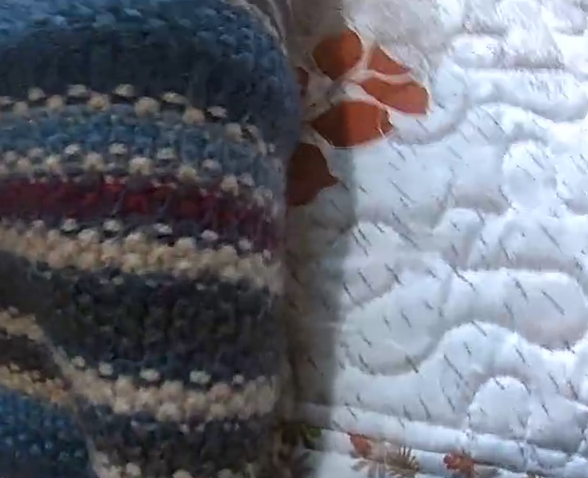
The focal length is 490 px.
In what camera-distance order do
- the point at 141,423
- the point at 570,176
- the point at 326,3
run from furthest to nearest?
the point at 326,3, the point at 570,176, the point at 141,423

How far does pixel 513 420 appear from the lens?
11.1 centimetres

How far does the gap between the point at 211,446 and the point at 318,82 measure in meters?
0.120

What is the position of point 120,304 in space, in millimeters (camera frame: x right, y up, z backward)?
(-31, -11, -84)

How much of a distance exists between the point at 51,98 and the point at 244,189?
44 mm

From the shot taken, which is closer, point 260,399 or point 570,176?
point 260,399

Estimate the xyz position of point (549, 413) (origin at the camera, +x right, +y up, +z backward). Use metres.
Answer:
(0.068, -0.039, -0.109)

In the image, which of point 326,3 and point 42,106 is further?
point 326,3

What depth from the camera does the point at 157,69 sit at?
91 mm

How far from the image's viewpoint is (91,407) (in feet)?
0.277

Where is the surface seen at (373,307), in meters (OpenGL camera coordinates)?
(0.021, -0.017, -0.130)

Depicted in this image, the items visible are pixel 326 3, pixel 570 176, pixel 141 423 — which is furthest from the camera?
pixel 326 3

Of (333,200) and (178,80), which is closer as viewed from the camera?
(178,80)

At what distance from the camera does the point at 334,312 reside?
132mm

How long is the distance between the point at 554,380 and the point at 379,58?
110 mm

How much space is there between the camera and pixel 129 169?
87 mm

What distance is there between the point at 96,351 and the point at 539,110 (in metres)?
0.139

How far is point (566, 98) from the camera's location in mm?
134

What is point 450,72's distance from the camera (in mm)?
148

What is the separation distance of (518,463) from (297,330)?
0.231ft

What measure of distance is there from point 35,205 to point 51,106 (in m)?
0.021

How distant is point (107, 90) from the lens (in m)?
0.089

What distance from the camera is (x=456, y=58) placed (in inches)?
5.88
